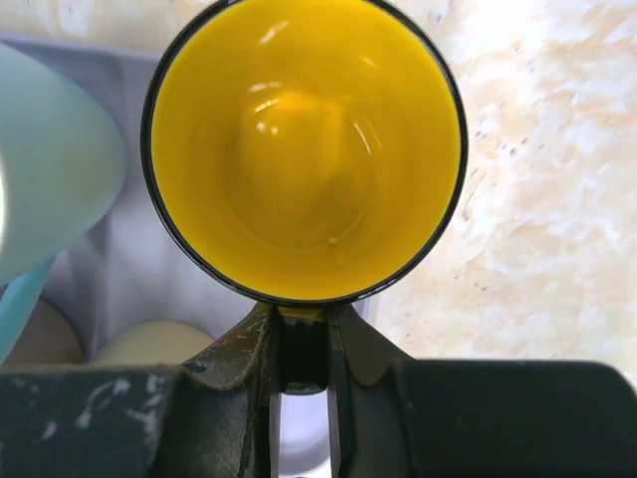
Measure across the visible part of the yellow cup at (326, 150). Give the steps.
Physical size ~ 8.1 cm
Endpoints: (152, 150), (459, 150)
Apparent size = 459 - 152 = 307 px
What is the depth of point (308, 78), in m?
0.130
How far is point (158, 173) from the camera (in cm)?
10.1
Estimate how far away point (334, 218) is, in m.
0.146
